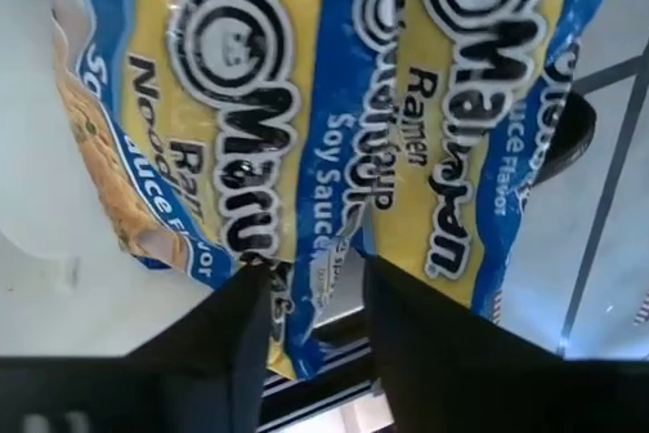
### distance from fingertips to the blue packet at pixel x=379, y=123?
The fingertips are 4.6 centimeters from the blue packet at pixel x=379, y=123.

